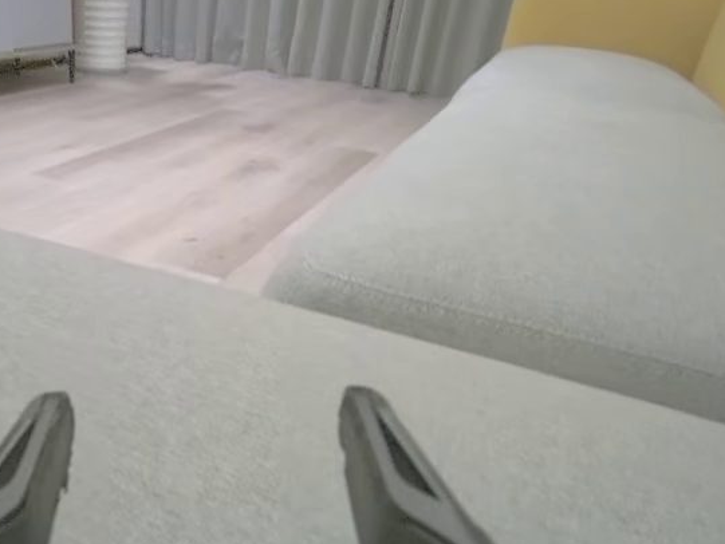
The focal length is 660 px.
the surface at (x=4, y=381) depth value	23.8 cm.
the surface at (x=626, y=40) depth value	257.0 cm.
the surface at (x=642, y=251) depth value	58.9 cm.
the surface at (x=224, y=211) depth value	163.1 cm.
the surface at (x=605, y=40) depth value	258.8 cm.
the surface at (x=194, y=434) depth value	23.2 cm.
